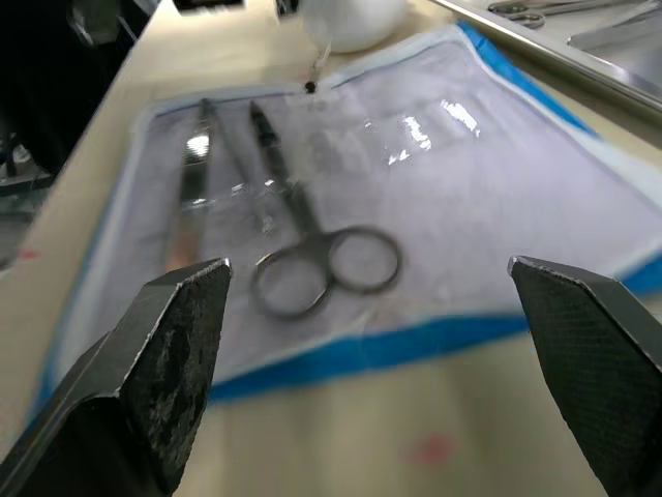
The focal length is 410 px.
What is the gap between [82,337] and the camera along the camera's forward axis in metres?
0.104

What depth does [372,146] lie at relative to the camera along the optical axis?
0.149m

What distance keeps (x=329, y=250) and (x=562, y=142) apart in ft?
0.287

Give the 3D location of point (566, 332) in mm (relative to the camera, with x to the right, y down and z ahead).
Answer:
(45, 17, 77)

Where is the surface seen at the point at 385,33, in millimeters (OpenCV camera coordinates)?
(31, -120, 230)

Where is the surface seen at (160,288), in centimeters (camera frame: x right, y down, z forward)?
(-3.0, 0.8, 7.2)

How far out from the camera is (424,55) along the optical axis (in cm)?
19.2

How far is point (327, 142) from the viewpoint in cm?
15.5

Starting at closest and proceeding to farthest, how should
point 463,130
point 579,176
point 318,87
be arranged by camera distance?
1. point 579,176
2. point 463,130
3. point 318,87

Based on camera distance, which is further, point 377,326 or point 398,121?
point 398,121

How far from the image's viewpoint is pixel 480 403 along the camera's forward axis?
0.082 m

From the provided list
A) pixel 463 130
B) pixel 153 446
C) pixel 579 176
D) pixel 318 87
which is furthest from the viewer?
pixel 318 87

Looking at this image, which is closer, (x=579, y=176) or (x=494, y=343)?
(x=494, y=343)

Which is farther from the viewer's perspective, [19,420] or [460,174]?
[460,174]

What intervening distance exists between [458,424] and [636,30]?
219mm

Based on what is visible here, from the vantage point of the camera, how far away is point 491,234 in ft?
0.370

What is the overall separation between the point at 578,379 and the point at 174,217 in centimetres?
12.0

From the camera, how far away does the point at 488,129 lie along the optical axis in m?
0.146

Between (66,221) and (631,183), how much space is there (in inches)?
7.36

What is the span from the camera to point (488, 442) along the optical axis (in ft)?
0.252

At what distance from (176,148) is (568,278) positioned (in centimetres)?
14.8

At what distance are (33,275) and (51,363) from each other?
0.137 ft

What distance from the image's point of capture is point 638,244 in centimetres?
10.2
